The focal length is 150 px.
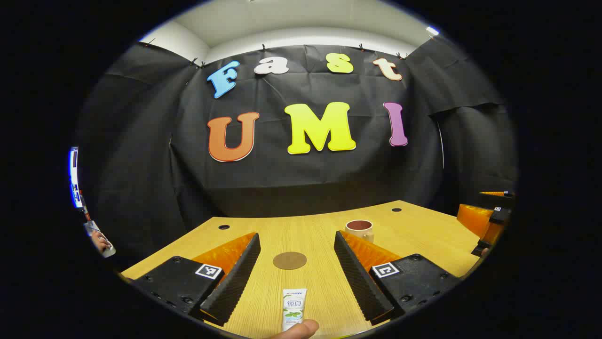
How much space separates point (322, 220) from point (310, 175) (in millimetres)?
239

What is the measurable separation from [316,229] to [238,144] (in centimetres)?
56.1

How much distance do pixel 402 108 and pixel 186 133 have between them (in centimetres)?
126.6

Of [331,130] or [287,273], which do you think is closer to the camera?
[287,273]

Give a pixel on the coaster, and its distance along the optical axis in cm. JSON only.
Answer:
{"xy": [289, 260], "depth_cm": 33.4}

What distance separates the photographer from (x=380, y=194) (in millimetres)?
713

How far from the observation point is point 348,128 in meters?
0.710

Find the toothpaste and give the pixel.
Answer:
[294, 308]

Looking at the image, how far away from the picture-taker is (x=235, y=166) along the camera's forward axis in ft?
2.209

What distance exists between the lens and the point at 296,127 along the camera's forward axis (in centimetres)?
70.1

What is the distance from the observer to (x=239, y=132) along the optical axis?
0.686 meters

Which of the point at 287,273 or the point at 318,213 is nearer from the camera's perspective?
the point at 287,273

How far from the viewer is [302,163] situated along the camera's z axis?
0.694 metres

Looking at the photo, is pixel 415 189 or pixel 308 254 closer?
pixel 308 254

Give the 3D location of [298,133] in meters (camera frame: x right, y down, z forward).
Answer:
(-0.003, -0.218, 0.700)

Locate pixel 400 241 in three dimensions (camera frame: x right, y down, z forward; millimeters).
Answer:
(315, 242, 345)

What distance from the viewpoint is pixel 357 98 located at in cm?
71.9

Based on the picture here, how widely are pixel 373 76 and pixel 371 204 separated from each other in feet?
3.108

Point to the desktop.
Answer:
(423, 235)

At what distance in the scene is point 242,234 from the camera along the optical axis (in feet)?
1.605
